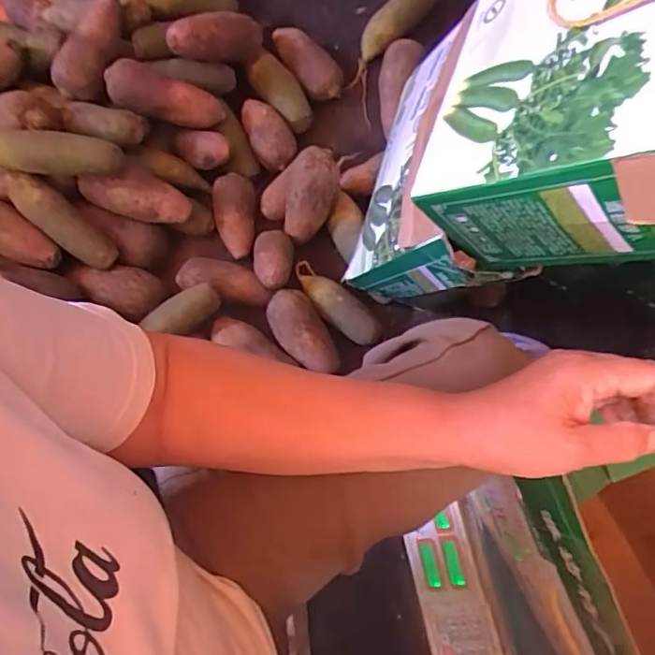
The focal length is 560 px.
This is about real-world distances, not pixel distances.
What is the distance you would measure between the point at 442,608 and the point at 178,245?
2.042ft

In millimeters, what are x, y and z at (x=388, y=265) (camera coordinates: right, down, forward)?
(75, -77, 684)

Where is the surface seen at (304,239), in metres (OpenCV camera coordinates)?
(-0.034, -0.132, 0.829)

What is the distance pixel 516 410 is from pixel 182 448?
21.1cm

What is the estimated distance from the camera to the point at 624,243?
461 mm

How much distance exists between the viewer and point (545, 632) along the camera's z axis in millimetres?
640

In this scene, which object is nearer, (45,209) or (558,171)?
(558,171)

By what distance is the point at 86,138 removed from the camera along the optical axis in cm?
69.9

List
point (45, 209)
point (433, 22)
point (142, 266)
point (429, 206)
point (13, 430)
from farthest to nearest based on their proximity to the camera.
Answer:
point (433, 22)
point (142, 266)
point (45, 209)
point (429, 206)
point (13, 430)

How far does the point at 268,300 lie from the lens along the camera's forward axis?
0.791 meters

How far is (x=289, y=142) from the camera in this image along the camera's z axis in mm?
845

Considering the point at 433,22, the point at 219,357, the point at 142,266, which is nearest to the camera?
the point at 219,357

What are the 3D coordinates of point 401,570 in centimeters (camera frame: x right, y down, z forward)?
(10.1, 32.9, 75.3)

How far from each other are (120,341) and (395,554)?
22.17 inches

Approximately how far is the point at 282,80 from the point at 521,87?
1.644ft

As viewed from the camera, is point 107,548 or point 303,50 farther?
point 303,50

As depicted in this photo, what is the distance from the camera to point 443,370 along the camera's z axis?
36.8 centimetres

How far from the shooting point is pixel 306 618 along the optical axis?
30.16 inches

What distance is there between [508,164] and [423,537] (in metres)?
0.501

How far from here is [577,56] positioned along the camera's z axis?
42.1 cm

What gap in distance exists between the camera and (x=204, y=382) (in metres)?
0.349

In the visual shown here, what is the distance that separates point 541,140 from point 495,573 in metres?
0.517
